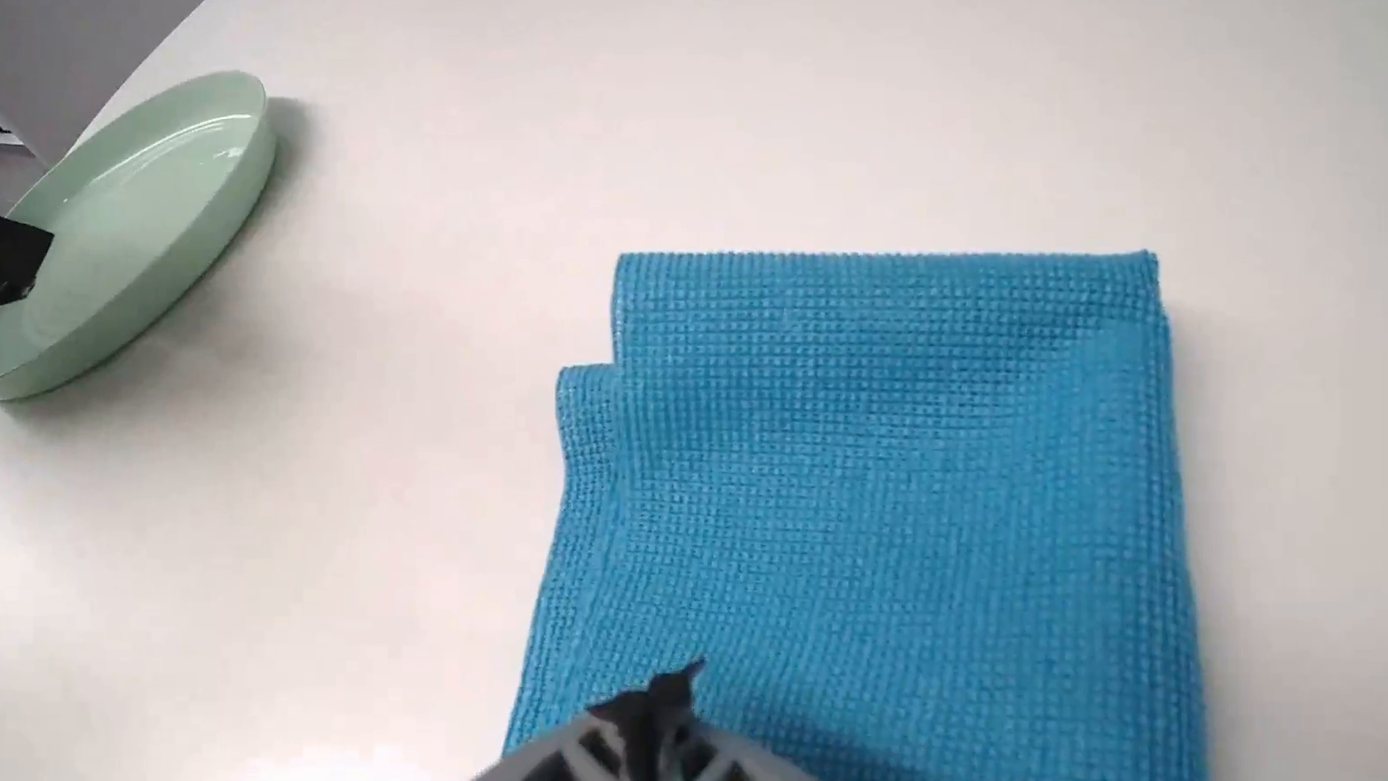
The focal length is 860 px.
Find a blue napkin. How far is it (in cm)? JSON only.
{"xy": [876, 485], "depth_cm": 15.7}
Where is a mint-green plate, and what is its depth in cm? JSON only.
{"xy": [135, 235], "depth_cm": 35.7}
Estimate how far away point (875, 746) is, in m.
0.132
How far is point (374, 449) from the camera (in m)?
0.228
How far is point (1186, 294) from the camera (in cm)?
17.0
